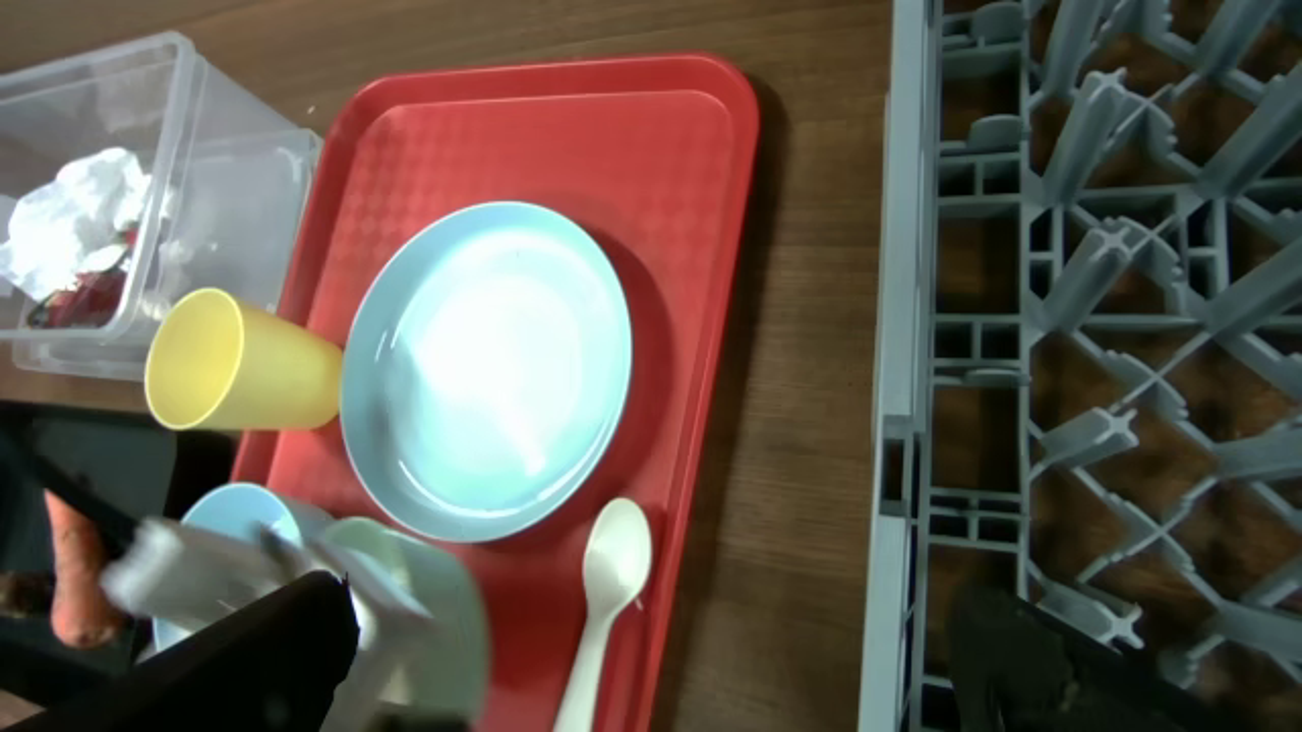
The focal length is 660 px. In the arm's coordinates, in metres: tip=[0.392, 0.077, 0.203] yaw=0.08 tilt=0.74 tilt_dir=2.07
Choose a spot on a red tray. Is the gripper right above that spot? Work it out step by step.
Red tray: at (613, 141)
Going straight down, the gripper lands at: (814, 553)
Offset right in the picture ~ -0.099 m
Offset up in the picture ~ 0.222 m
Picture right, in the arm's axes = (cos(yaw), sin(yaw)) = (cos(0.08), sin(0.08)) = (0.997, 0.080)
Picture up, in the arm's axes = (-sin(yaw), cos(yaw)) = (-0.080, 0.997)
Move = offset right * picture right + offset up * picture up = -0.099 * (0.997, 0.080) + 0.222 * (-0.080, 0.997) = (-0.116, 0.213) m
Goal = tip + move = (0.392, 0.077) + (-0.116, 0.213) = (0.276, 0.290) m
Length of the move = sqrt((-0.116)**2 + 0.213**2) = 0.243 m
Lined up (within 0.02 m)? 0.243 >= 0.02, so no
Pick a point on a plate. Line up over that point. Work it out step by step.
Plate: at (491, 338)
Going straight down, the gripper lands at: (814, 553)
Offset right in the picture ~ -0.172 m
Offset up in the picture ~ 0.113 m
Picture right, in the arm's axes = (cos(yaw), sin(yaw)) = (cos(0.08), sin(0.08)) = (0.997, 0.080)
Picture up, in the arm's axes = (-sin(yaw), cos(yaw)) = (-0.080, 0.997)
Move = offset right * picture right + offset up * picture up = -0.172 * (0.997, 0.080) + 0.113 * (-0.080, 0.997) = (-0.181, 0.099) m
Goal = tip + move = (0.392, 0.077) + (-0.181, 0.099) = (0.211, 0.176) m
Length of the move = sqrt((-0.181)**2 + 0.099**2) = 0.206 m
Lined up already (within 0.02 m)? 0.206 >= 0.02, so no
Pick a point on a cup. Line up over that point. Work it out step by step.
Cup: at (241, 373)
Going straight down, the gripper lands at: (814, 553)
Offset right in the picture ~ -0.270 m
Offset up in the picture ~ 0.084 m
Picture right, in the arm's axes = (cos(yaw), sin(yaw)) = (cos(0.08), sin(0.08)) = (0.997, 0.080)
Picture up, in the arm's axes = (-sin(yaw), cos(yaw)) = (-0.080, 0.997)
Move = offset right * picture right + offset up * picture up = -0.270 * (0.997, 0.080) + 0.084 * (-0.080, 0.997) = (-0.276, 0.062) m
Goal = tip + move = (0.392, 0.077) + (-0.276, 0.062) = (0.116, 0.139) m
Length of the move = sqrt((-0.276)**2 + 0.062**2) = 0.283 m
Lined up already (within 0.02 m)? 0.283 >= 0.02, so no
